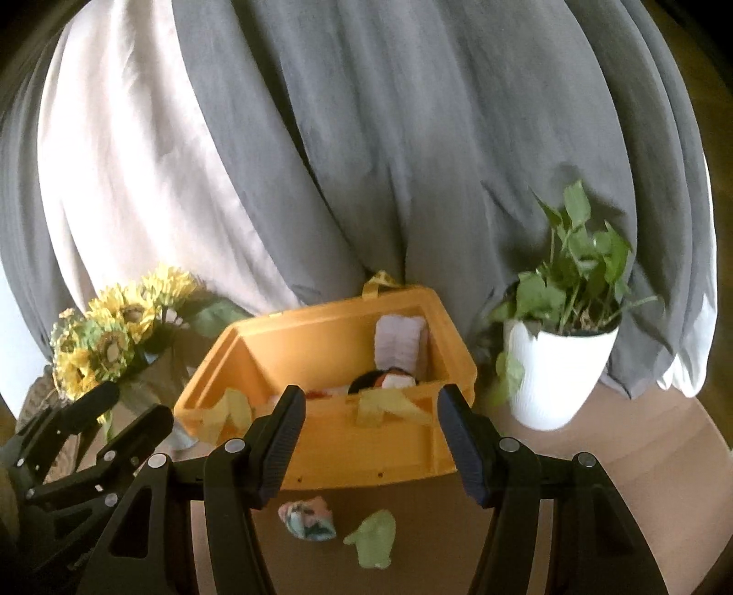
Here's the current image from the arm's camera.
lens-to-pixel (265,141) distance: 0.257 metres
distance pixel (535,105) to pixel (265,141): 0.305 metres
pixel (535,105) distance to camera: 0.206 metres
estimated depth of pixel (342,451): 0.252 metres
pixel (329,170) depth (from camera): 0.294 metres
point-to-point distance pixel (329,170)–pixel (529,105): 0.248 metres
